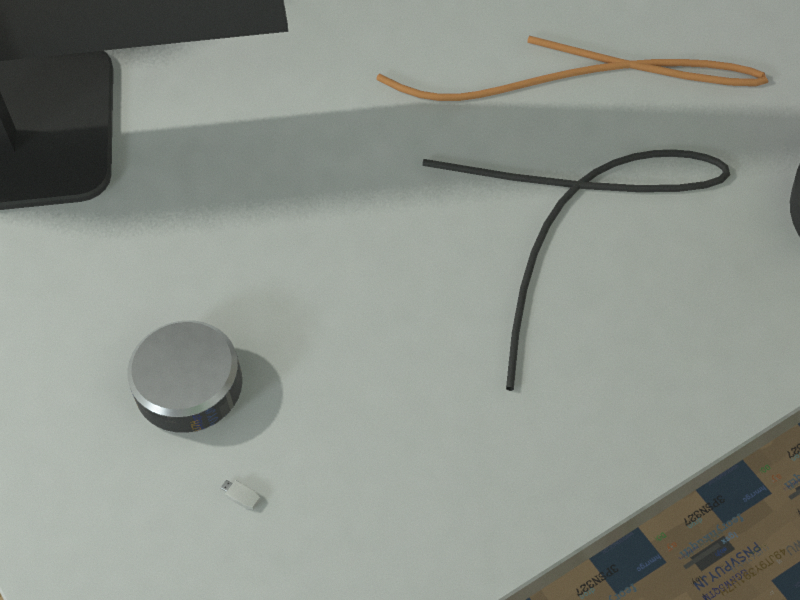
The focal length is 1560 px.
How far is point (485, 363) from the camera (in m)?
1.219
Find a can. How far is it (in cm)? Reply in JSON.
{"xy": [185, 376], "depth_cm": 118.7}
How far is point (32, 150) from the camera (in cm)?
134.6
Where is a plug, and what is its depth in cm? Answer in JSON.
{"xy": [241, 494], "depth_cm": 116.3}
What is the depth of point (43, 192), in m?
1.321
